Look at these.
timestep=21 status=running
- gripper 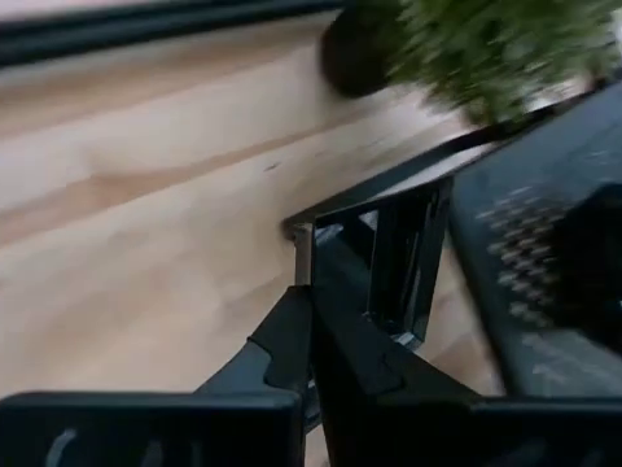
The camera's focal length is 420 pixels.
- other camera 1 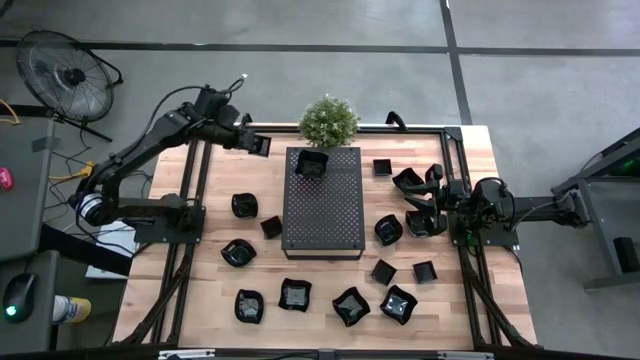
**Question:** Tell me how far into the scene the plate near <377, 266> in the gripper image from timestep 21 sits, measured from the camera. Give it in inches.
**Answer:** 5.0in

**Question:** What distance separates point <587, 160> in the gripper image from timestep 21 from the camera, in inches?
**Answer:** 9.9in

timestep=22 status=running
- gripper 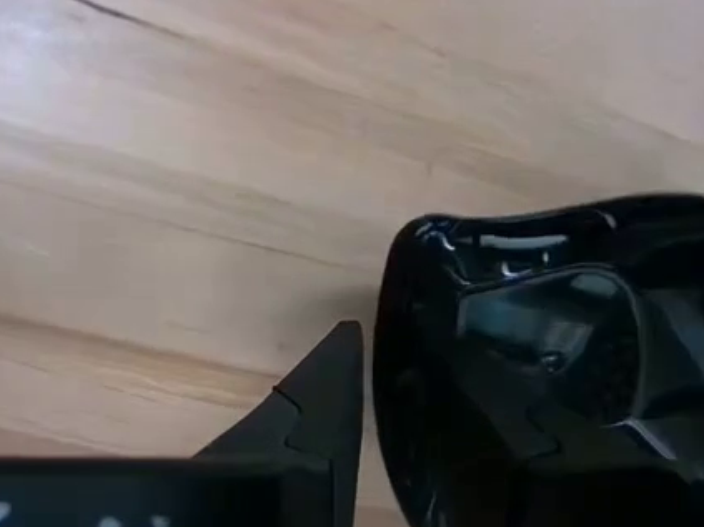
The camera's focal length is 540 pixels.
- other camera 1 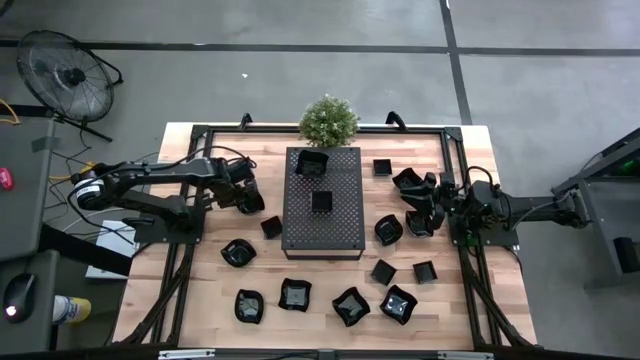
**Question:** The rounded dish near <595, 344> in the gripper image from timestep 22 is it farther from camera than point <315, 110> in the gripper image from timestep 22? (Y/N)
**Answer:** Y

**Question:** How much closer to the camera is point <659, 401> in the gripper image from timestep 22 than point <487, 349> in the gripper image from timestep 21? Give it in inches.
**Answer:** 3.0in

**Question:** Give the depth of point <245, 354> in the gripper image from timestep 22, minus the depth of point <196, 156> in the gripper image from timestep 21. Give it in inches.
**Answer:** -6.6in

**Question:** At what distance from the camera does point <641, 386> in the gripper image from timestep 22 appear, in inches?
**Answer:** 4.9in

